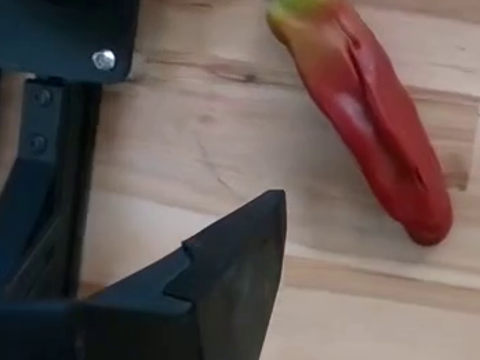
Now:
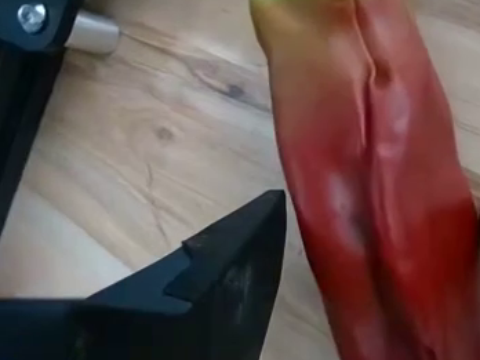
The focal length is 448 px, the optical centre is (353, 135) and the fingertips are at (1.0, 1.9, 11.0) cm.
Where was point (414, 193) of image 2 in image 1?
[386, 95]
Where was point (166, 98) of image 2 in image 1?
[199, 95]
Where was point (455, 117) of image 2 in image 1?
[391, 58]
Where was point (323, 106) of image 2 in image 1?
[328, 66]
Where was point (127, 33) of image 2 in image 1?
[154, 59]
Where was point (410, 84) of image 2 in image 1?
[368, 45]
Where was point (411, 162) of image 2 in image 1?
[381, 81]
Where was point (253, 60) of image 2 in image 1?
[256, 55]
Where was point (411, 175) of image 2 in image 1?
[383, 87]
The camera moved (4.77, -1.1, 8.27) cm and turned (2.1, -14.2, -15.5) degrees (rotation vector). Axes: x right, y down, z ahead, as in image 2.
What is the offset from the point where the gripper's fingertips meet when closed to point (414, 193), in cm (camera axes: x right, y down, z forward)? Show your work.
In image 1: (386, 95)
Lens distortion: small
Corrected for the turn = (386, 95) rotated by (-2.1, 14.2, 15.5) degrees = (509, 136)
Shift in x = 509 - 414 = 95 px
Pixels from centre = 509 - 353 = 156 px
Depth = (focal length × move right - pixels from centre × move ahead) / shift = (448 × 4.77 - 156 × 8.27) / 95 = (2136.96 - 1290.12) / 95 = 846.84 / 95 = 8.9 cm
Right of the camera = (x - centre x) × depth / focal length = (414 - 353) × 8.9 / 448 = 1.2 cm
Down from the camera = (y - centre y) × depth / focal length = (193 - 135) × 8.9 / 448 = 1.2 cm
Offset = (right, down, depth) - fingertips = (1.2, 1.2, 8.9) - (1.0, 1.9, 11.0) = (0.2, -0.7, -2.1) cm
If I closed now, would that point be between the fingertips? maybe
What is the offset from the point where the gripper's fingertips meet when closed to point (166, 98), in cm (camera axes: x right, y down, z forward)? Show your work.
In image 1: (199, 95)
Lens distortion: small
Corrected for the turn = (199, 95) rotated by (-2.1, 14.2, 15.5) degrees = (328, 90)
Shift in x = 328 - 166 = 162 px
Pixels from centre = 328 - 353 = -25 px
Depth = (focal length × move right - pixels from centre × move ahead) / shift = (448 × 4.77 - (-25) × 8.27) / 162 = (2136.96 - (-206.75)) / 162 = 2343.71 / 162 = 14.5 cm
Right of the camera = (x - centre x) × depth / focal length = (166 - 353) × 14.5 / 448 = -6.1 cm
Down from the camera = (y - centre y) × depth / focal length = (98 - 135) × 14.5 / 448 = -1.2 cm
Offset = (right, down, depth) - fingertips = (-6.1, -1.2, 14.5) - (1.0, 1.9, 11.0) = (-7.1, -3.1, 3.5) cm
If I closed now, would that point be between the fingertips? no
